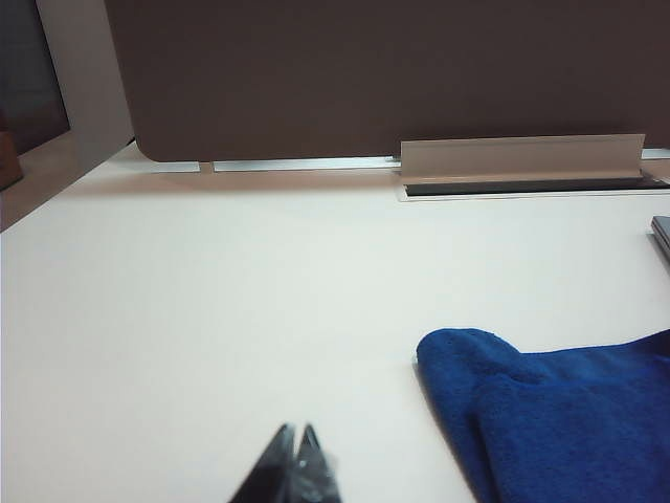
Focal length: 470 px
If you measured from the camera, would pixel column 611, row 481 or pixel column 166, row 264 be closer?
1: pixel column 166, row 264
2: pixel column 611, row 481
-> 2
Give me the range from the camera to pixel column 4, row 369.
1: 14 inches
2: 8 inches
-> 1
Say how far pixel column 607, row 333 is from pixel column 166, row 264.
1: 17 inches
2: 9 inches
-> 1
